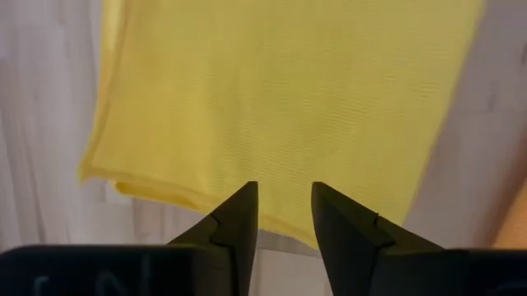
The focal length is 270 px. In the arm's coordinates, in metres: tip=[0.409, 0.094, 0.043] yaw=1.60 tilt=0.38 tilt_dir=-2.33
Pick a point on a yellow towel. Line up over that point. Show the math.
Yellow towel: pixel (281, 93)
Spot straight below the gripper: (305, 177)
Offset right in the image: about -0.014 m
Offset up in the image: about 0.048 m
Image right, in the arm's axes = (cos(yaw), sin(yaw)) = (cos(1.60), sin(1.60)) = (-0.029, 1.000)
Image up, in the arm's axes = (-sin(yaw), cos(yaw)) = (-1.000, -0.029)
Move = offset right * image right + offset up * image up = -0.014 * (-0.029, 1.000) + 0.048 * (-1.000, -0.029) = (-0.048, -0.015) m
New position = tip + move = (0.409, 0.094) + (-0.048, -0.015) = (0.361, 0.079) m
Length of the move = sqrt((-0.048)^2 + (-0.015)^2) = 0.050 m
Lined up already (within 0.02 m)? 0.050 >= 0.02, so no
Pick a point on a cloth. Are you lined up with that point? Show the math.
Cloth: pixel (511, 239)
Spot straight below the gripper: (305, 177)
Offset right in the image: about 0.098 m
Offset up in the image: about -0.025 m
Image right, in the arm's axes = (cos(yaw), sin(yaw)) = (cos(1.60), sin(1.60)) = (-0.029, 1.000)
Image up, in the arm's axes = (-sin(yaw), cos(yaw)) = (-1.000, -0.029)
Move = offset right * image right + offset up * image up = 0.098 * (-0.029, 1.000) + (-0.025) * (-1.000, -0.029) = (0.022, 0.099) m
New position = tip + move = (0.409, 0.094) + (0.022, 0.099) = (0.431, 0.193) m
Length of the move = sqrt(0.022^2 + 0.099^2) = 0.101 m
Lined up (within 0.02 m)? 0.101 >= 0.02, so no
